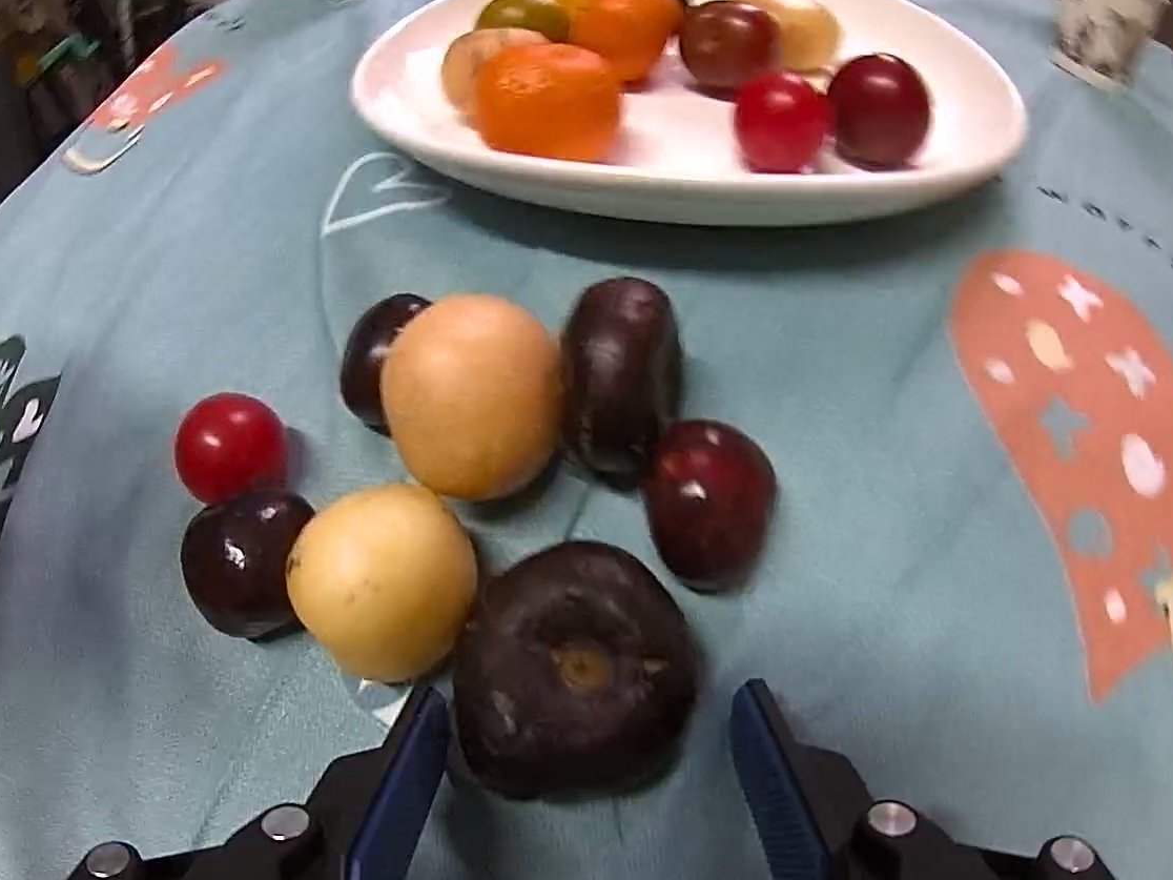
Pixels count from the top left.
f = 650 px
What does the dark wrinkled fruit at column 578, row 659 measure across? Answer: 4.3 cm
